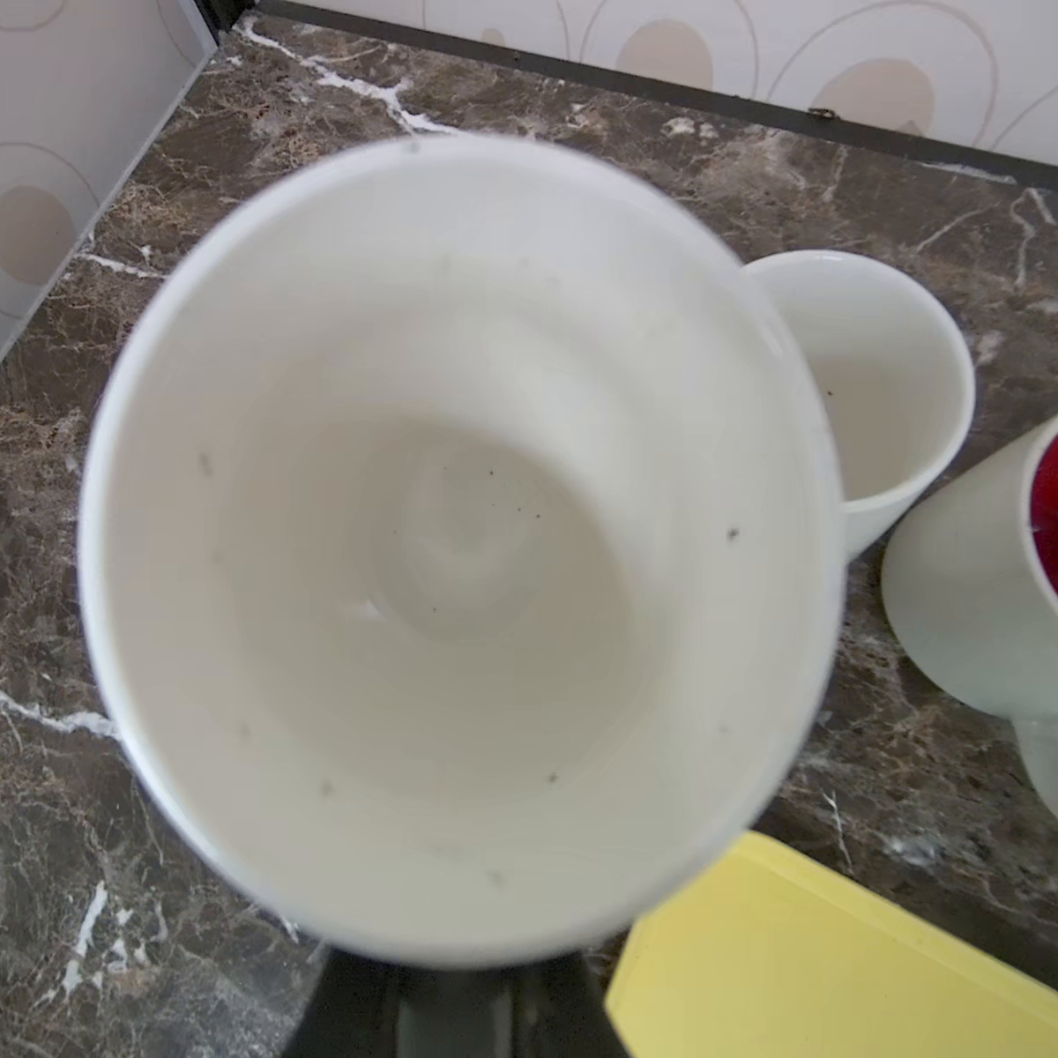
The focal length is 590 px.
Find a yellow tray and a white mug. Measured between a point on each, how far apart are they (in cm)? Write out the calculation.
Yellow tray: at (778, 964), depth ~ 20.2 cm
White mug: at (877, 339), depth ~ 18.7 cm
Difference across the image ~ 19.7 cm
Depth difference = 20.2 - 18.7 = 1.5 cm
Straight-line distance = sqrt(difference across the image**2 + depth difference**2) = sqrt(19.7**2 + 1.5**2) = 19.8 cm
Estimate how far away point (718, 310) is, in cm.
6.6
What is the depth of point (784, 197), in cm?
29.2
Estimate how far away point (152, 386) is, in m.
0.064
